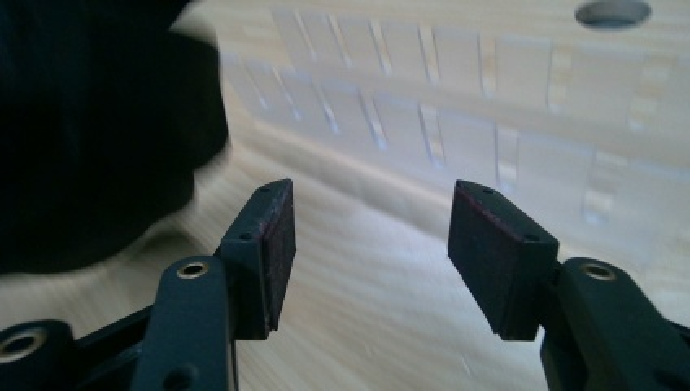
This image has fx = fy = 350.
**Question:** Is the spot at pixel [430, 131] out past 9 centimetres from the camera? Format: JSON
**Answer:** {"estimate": true}

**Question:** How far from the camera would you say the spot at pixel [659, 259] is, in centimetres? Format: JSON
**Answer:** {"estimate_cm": 16.4}

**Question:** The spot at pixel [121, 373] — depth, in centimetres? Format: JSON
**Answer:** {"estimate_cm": 6.1}

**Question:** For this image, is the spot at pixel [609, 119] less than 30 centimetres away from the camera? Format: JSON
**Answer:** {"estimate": true}

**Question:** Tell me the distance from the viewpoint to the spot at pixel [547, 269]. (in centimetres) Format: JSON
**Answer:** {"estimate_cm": 7.2}

